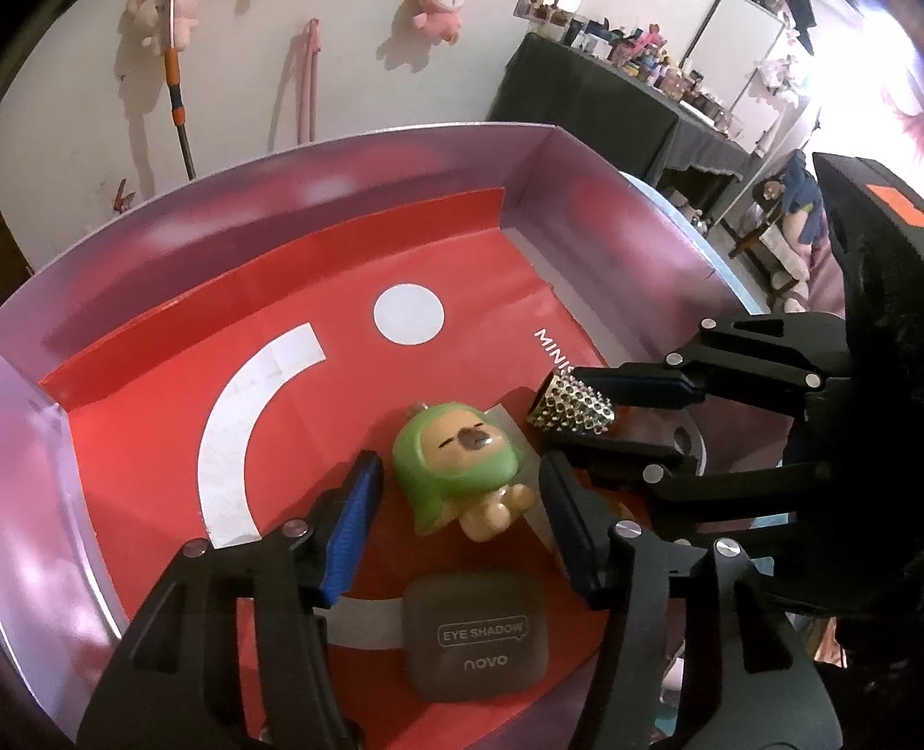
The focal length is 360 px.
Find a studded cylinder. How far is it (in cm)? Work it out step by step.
Location: (572, 402)
Endpoints: (555, 431), (591, 387)
Apparent size = √((591 − 555)² + (431 − 387)²) = 57 px
Actual size ≈ 2.3 cm
Distance = focal length × actual size ÷ apparent size = 360 × 2.3 ÷ 57 = 14.5 cm
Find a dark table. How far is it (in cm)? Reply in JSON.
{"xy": [607, 116], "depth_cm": 83.1}
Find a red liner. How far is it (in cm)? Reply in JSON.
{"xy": [174, 370], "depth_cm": 11.8}
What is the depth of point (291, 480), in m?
0.12
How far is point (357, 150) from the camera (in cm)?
12.1
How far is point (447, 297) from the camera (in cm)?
16.9
